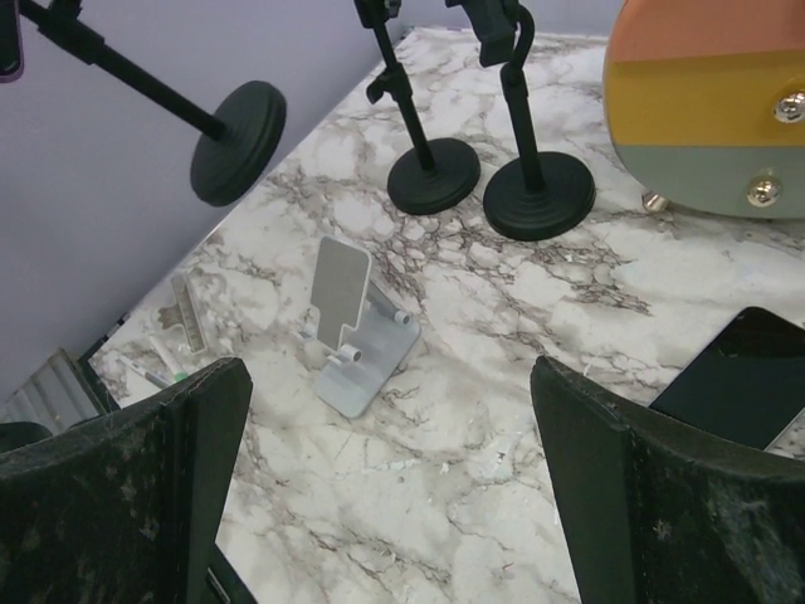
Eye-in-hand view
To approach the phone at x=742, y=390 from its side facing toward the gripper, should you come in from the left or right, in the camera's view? Left.
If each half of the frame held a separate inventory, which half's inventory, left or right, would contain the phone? Right.
